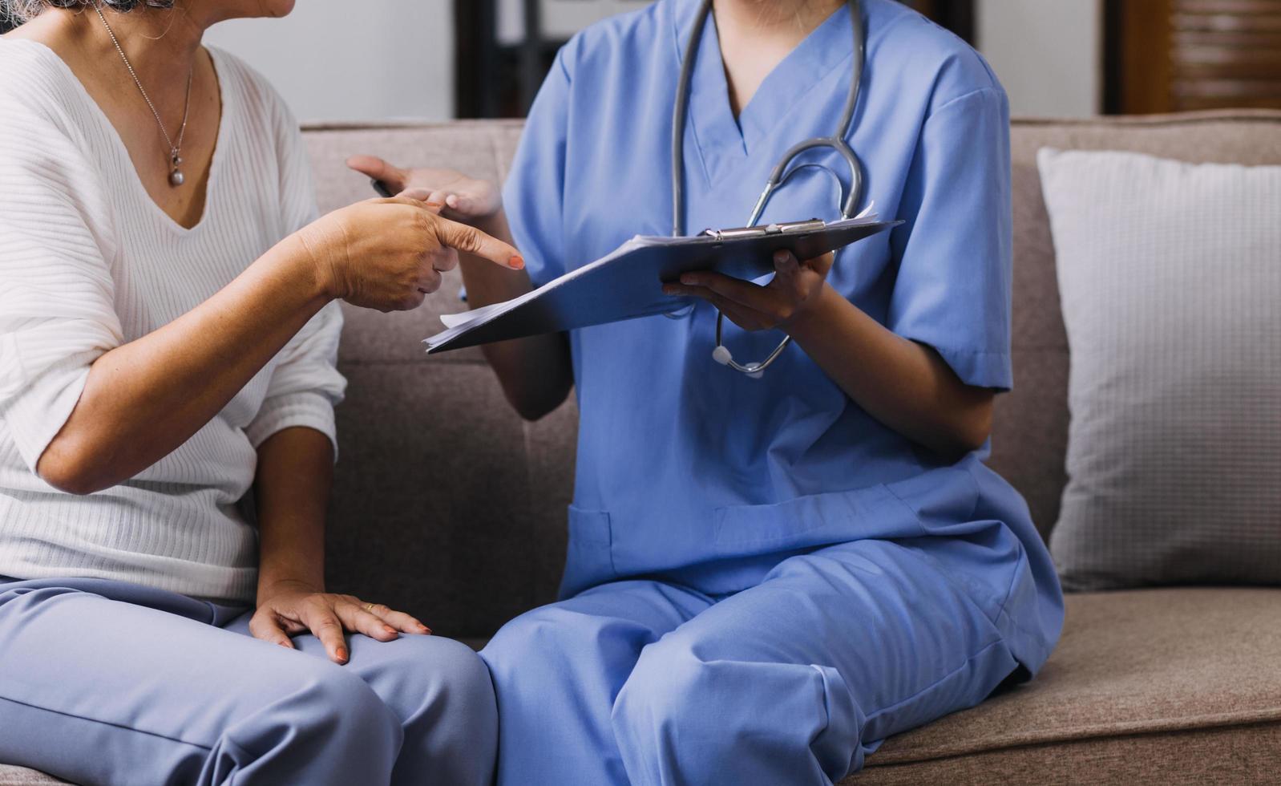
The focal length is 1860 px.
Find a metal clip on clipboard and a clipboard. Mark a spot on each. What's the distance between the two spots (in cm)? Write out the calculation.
Metal clip on clipboard: at (766, 229), depth: about 118.1 cm
Clipboard: at (647, 277), depth: about 122.8 cm
Difference in the image plane: about 8.0 cm
Depth difference = 122.8 - 118.1 = 4.7 cm
Straight-line distance = sqrt(difference in the image plane^2 + depth difference^2) = sqrt(8.0^2 + 4.7^2) = 9.3 cm
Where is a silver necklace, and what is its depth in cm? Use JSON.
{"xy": [184, 111], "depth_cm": 141.7}
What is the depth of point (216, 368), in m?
1.227
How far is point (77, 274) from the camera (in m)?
1.234
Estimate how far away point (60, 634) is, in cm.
121.1
